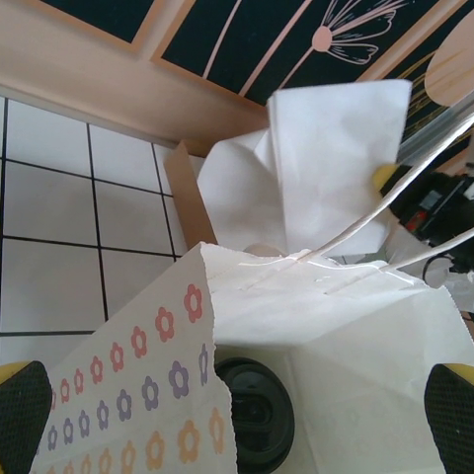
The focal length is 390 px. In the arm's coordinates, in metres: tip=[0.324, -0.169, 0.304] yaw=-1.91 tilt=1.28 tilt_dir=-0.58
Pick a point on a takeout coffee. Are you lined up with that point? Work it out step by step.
Takeout coffee: pixel (255, 414)
Going straight down, the gripper lands: below the picture
Gap right in the picture ≈ 0.150 m
Gap up in the picture ≈ 0.066 m
Picture right, in the arm's axes = (cos(yaw), sin(yaw)) = (cos(-1.91), sin(-1.91)) = (-0.333, -0.943)
Picture up, in the arm's axes = (-sin(yaw), cos(yaw)) = (0.943, -0.333)
Move = gap right * picture right + gap up * picture up = 0.150 * (-0.333, -0.943) + 0.066 * (0.943, -0.333) = (0.012, -0.163) m
New position = tip + move = (0.324, -0.169) + (0.012, -0.163) = (0.336, -0.332) m
Distance to move = sqrt(0.012^2 + (-0.163)^2) = 0.163 m
Lined up (within 0.02 m)? 0.163 >= 0.02, so no
